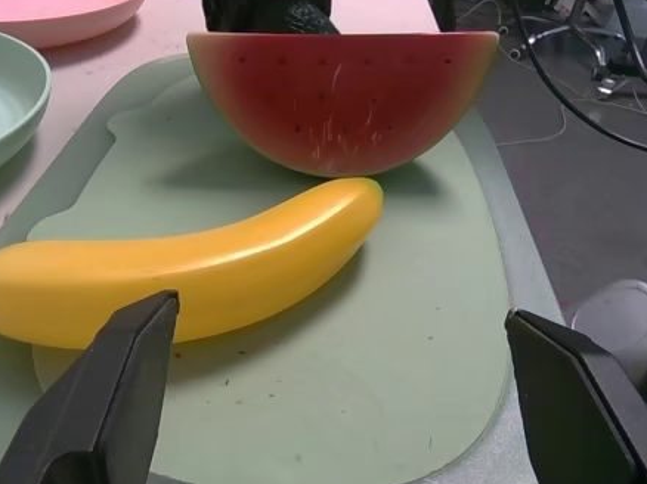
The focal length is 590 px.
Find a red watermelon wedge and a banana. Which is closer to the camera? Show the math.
Red watermelon wedge: at (328, 104), depth ~ 25.8 cm
Banana: at (49, 294), depth ~ 16.9 cm
Depths: 16.9 < 25.8
Answer: banana
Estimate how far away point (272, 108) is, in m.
0.260
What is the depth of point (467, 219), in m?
0.268
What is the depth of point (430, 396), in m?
0.189
